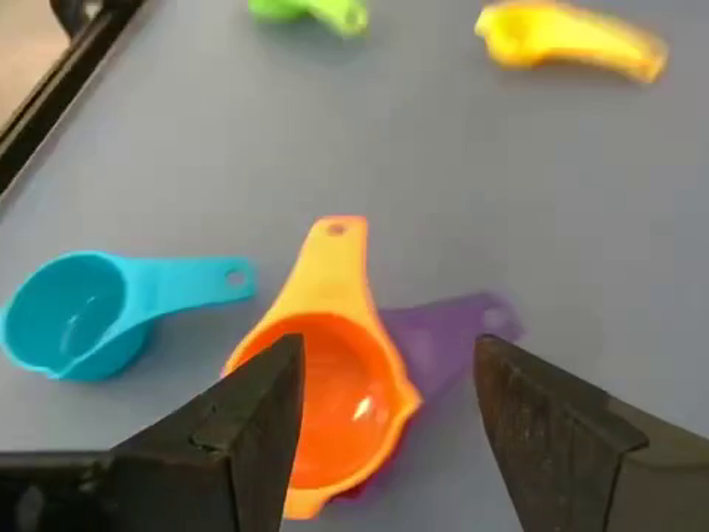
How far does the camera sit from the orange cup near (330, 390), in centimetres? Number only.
22.3
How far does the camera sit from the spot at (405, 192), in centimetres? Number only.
31.2
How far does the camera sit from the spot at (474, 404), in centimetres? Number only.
24.0
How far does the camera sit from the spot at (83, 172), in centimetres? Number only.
35.4
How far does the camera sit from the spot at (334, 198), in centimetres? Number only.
31.6
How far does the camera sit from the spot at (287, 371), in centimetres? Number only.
8.5
